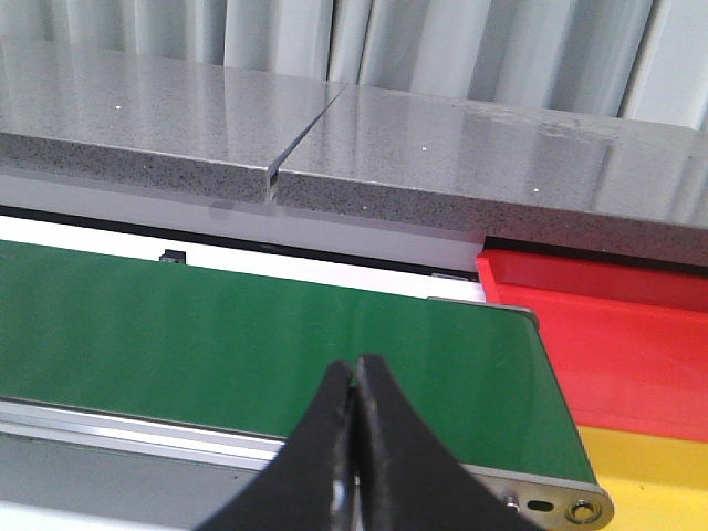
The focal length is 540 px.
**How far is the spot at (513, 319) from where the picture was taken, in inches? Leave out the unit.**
14.7

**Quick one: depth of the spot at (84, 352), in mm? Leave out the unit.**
293

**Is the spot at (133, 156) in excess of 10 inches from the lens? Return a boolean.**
true

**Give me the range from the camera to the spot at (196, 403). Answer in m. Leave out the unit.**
0.269

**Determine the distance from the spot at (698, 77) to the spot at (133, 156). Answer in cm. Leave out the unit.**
101.9

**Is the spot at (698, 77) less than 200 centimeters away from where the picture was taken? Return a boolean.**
true

